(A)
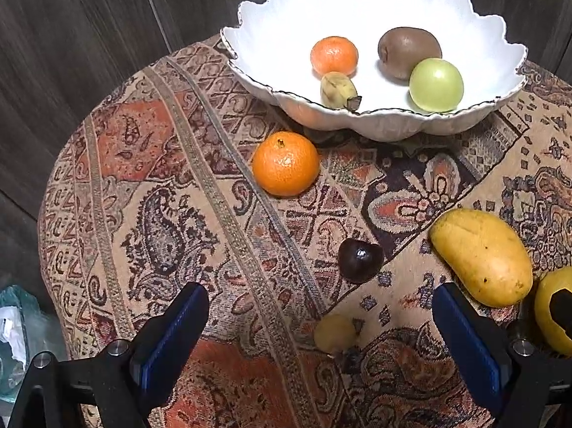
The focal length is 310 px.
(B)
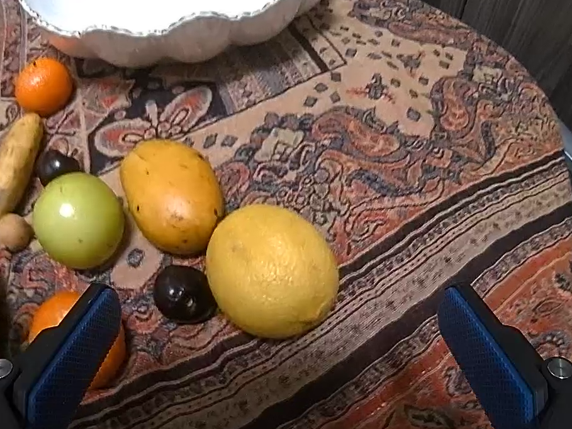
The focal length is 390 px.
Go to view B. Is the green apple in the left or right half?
Left.
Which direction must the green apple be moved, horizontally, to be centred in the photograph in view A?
Left.
